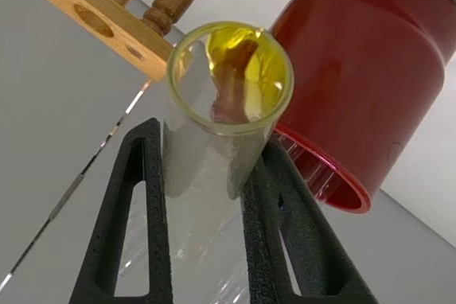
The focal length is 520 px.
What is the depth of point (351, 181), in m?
0.20
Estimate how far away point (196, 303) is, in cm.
45.6
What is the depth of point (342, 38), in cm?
20.2
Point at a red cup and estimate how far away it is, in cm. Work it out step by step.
Position in the image: (370, 29)
Edge pixels: (272, 27), (423, 117)
Size in the image = √((423 - 272)² + (117 - 27)²) = 176 px
True size ≈ 7.4 cm
Distance = focal length × true size / size in the image = 520 × 7.4 / 176 = 21.9 cm
